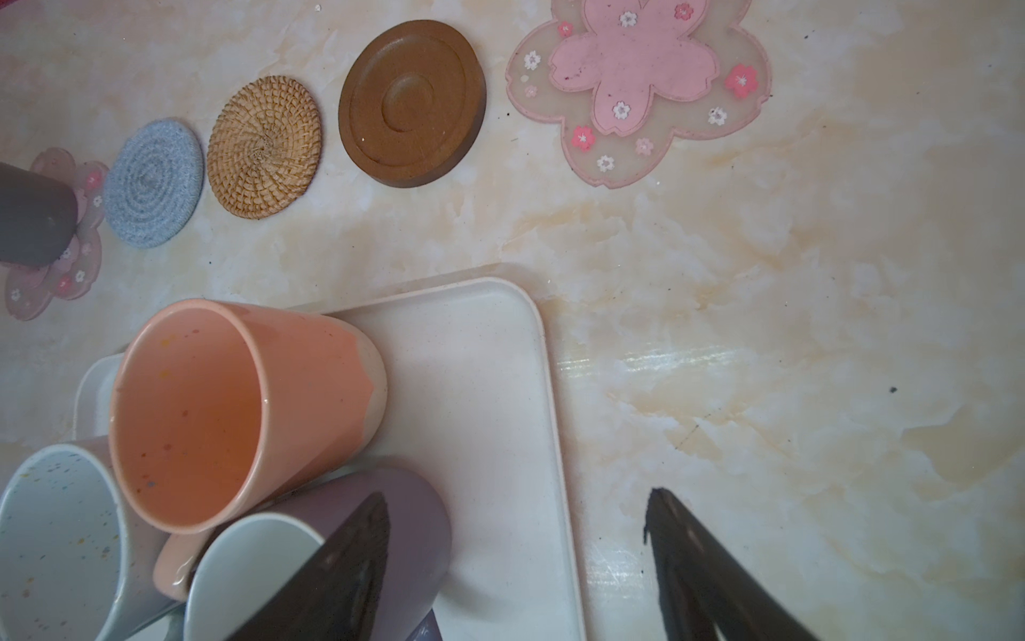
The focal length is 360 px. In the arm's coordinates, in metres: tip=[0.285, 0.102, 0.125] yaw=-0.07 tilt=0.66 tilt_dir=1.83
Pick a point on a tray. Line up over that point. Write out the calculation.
Tray: at (467, 428)
Where the gripper would land: (561, 442)
Error right in the image ~ -0.056 m
Error up in the image ~ 0.004 m
Image right, in the arm's axes = (cos(yaw), sin(yaw)) = (cos(-0.07), sin(-0.07)) = (0.998, -0.070)
Image up, in the arm's axes = (-sin(yaw), cos(yaw)) = (0.070, 0.998)
Move = error right * image right + error up * image up = -0.056 * (0.998, -0.070) + 0.004 * (0.070, 0.998) = (-0.056, 0.008) m
Goal = tip + move = (0.285, 0.102) + (-0.056, 0.008) = (0.229, 0.110) m
Distance to move = sqrt((-0.056)**2 + 0.008**2) = 0.057 m
Lined up before the move (within 0.02 m)? 0.057 >= 0.02, so no
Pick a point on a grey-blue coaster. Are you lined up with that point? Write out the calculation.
Grey-blue coaster: at (155, 179)
Where the gripper would land: (561, 442)
Error right in the image ~ -0.341 m
Error up in the image ~ 0.183 m
Image right, in the arm's axes = (cos(yaw), sin(yaw)) = (cos(-0.07), sin(-0.07)) = (0.998, -0.070)
Image up, in the arm's axes = (-sin(yaw), cos(yaw)) = (0.070, 0.998)
Move = error right * image right + error up * image up = -0.341 * (0.998, -0.070) + 0.183 * (0.070, 0.998) = (-0.328, 0.207) m
Goal = tip + move = (0.285, 0.102) + (-0.328, 0.207) = (-0.043, 0.309) m
Distance to move = sqrt((-0.328)**2 + 0.207**2) = 0.388 m
Lined up (within 0.02 m)? 0.388 >= 0.02, so no
